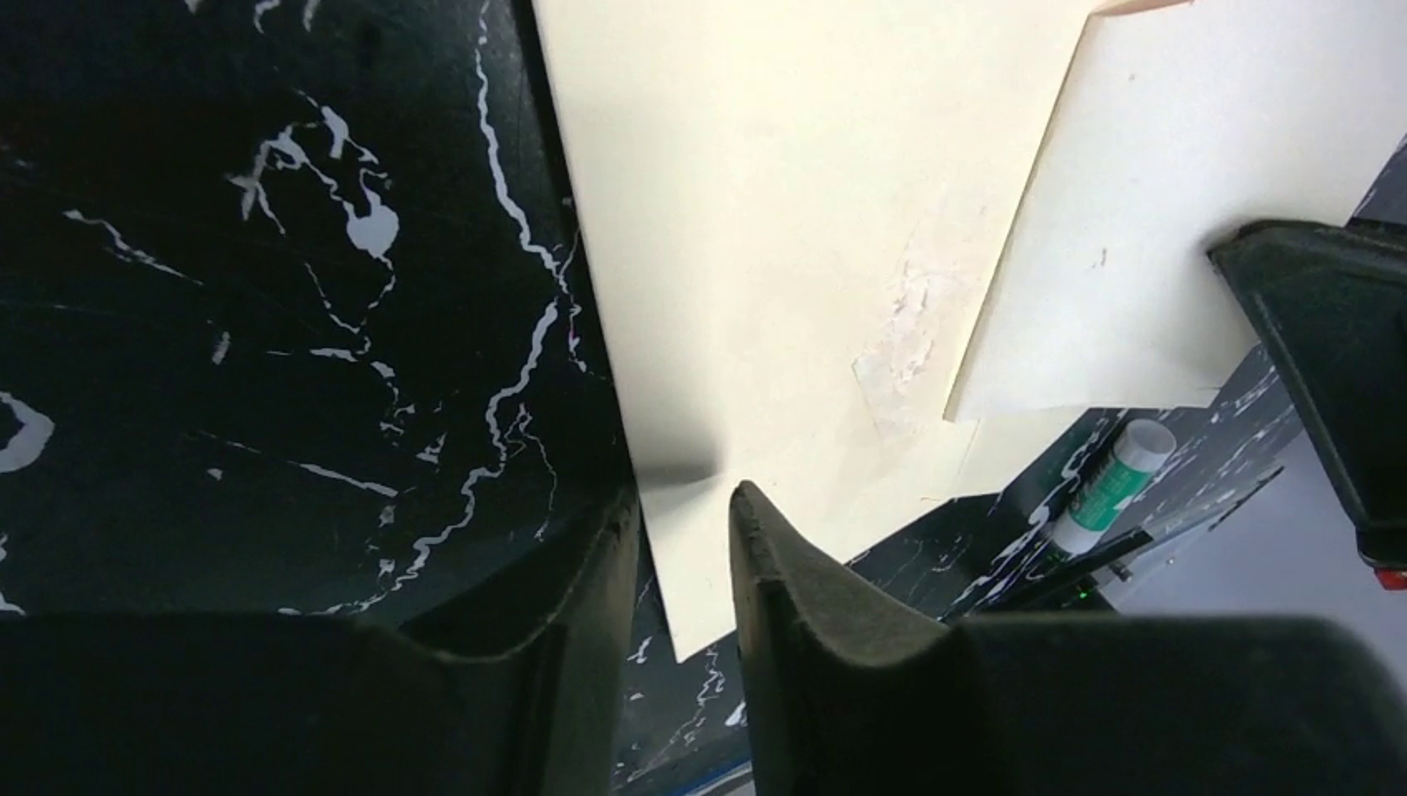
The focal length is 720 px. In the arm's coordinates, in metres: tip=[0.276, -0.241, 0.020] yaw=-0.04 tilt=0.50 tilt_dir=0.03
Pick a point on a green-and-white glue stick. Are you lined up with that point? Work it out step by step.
Green-and-white glue stick: pixel (1145, 443)
Going straight down, the gripper lands at: (670, 476)
Offset right in the picture ≈ 0.214 m
Offset up in the picture ≈ -0.107 m (measured parallel to the ground, though from here the point appears above the landing spot)
Picture right, in the arm's axes = (cos(yaw), sin(yaw)) = (cos(-0.04), sin(-0.04)) = (0.999, -0.040)
Picture up, in the arm's axes = (-sin(yaw), cos(yaw)) = (0.040, 0.999)
Move = offset right * picture right + offset up * picture up = 0.214 * (0.999, -0.040) + (-0.107) * (0.040, 0.999) = (0.210, -0.115) m
Goal = tip + move = (0.276, -0.241) + (0.210, -0.115) = (0.486, -0.356) m
Length of the move = sqrt(0.210^2 + (-0.115)^2) = 0.239 m
Lined up (within 0.02 m)? 0.239 >= 0.02, so no
